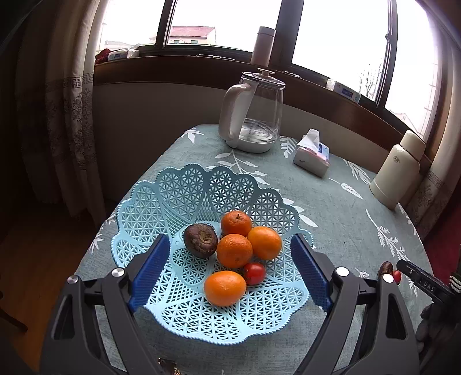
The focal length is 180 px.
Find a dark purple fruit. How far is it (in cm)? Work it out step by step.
Pixel: (201, 240)
Edge pixels: (194, 223), (208, 258)
Span in pixels = sqrt((208 - 194)**2 + (258 - 223)**2) = 38 px
Real span ~ 4.1 cm
Distance = focal length * real span / span in pixels = 180 * 4.1 / 38 = 19.4 cm
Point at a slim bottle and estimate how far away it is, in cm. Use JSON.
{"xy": [263, 46], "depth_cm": 46.0}
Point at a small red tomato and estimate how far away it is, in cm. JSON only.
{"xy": [254, 273], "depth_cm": 17.4}
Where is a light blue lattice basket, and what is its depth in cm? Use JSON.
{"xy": [184, 185], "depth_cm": 23.4}
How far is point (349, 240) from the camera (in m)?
0.26
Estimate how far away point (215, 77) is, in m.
0.54
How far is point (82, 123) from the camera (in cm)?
55.8
